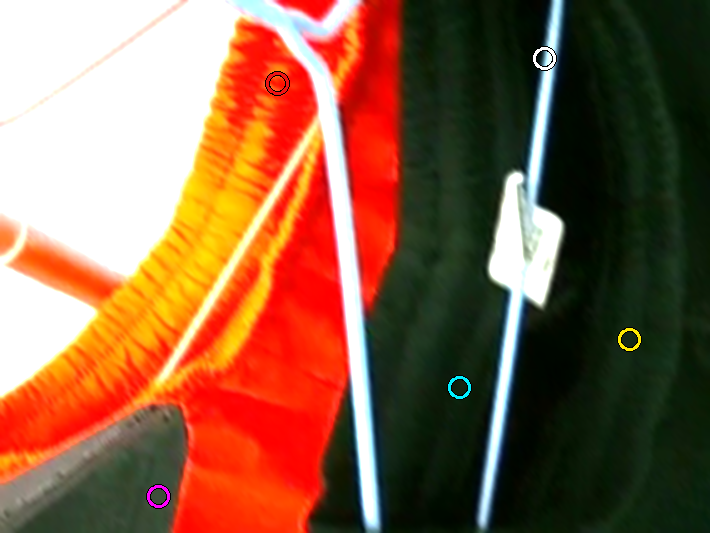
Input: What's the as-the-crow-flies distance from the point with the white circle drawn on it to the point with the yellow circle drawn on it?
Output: Approx. 0.103 m
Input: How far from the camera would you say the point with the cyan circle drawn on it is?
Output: Approx. 0.312 m
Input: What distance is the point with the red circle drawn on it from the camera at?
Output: Approx. 0.388 m
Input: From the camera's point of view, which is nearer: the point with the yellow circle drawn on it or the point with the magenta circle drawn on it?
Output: The point with the magenta circle drawn on it
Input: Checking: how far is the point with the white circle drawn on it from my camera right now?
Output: Approx. 0.339 m
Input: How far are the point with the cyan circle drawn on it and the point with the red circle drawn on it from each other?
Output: Approx. 0.148 m
